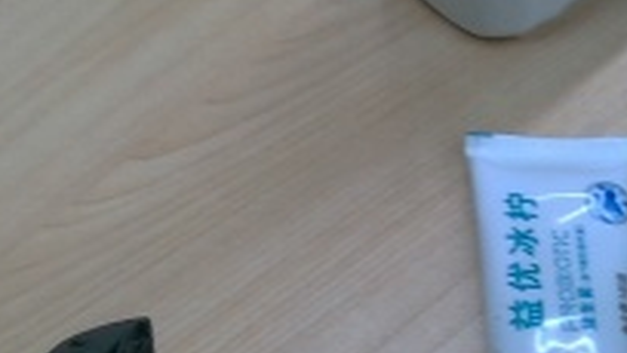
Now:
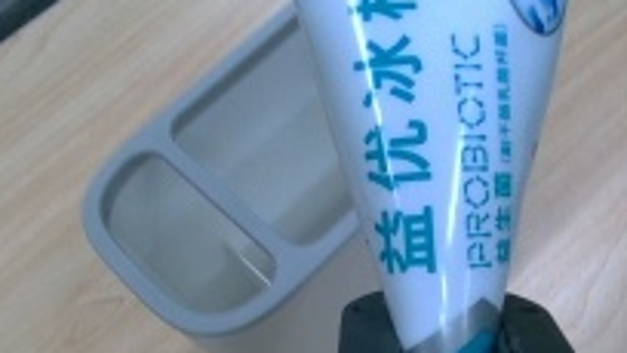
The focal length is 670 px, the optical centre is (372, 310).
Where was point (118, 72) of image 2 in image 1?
out of view
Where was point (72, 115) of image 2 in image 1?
out of view
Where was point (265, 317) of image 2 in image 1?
out of view
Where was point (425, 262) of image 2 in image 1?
moved
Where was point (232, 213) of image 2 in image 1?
out of view
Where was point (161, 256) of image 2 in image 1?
out of view
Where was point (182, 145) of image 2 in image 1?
out of view
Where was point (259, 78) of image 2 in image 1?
out of view
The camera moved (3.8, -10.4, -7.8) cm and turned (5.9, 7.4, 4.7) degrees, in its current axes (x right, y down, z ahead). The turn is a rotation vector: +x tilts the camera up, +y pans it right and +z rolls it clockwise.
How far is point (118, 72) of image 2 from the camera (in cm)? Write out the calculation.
Match in image 1: out of view, so can't triangulate
Estimated depth ≈ 37.1 cm
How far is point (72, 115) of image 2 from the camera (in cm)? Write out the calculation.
Match in image 1: out of view, so can't triangulate
Estimated depth ≈ 36.3 cm
